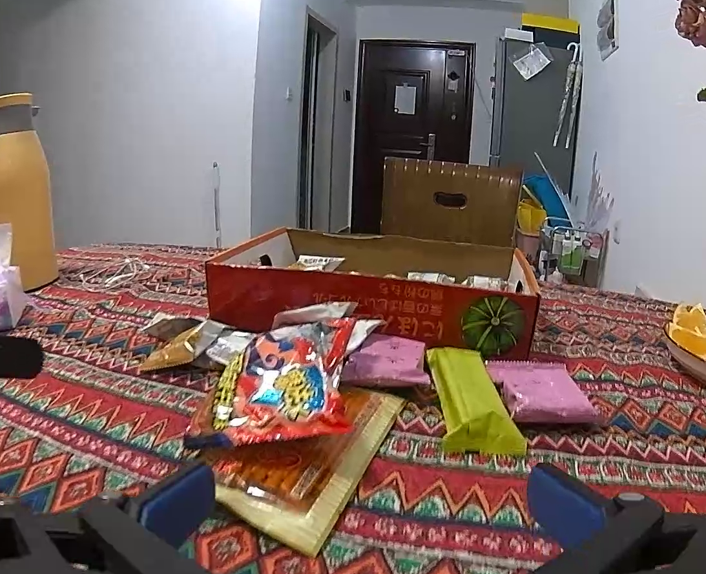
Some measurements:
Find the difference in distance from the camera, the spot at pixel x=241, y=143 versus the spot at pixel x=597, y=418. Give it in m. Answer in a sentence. The depth of the spot at pixel x=241, y=143 minus the depth of the spot at pixel x=597, y=418 comes out to 2.58 metres.
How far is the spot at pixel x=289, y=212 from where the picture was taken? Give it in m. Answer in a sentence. The z-distance from the camera to the spot at pixel x=289, y=212 is 3.65 metres.
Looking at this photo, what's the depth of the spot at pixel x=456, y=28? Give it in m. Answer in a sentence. The distance from the camera to the spot at pixel x=456, y=28 is 4.29 metres.
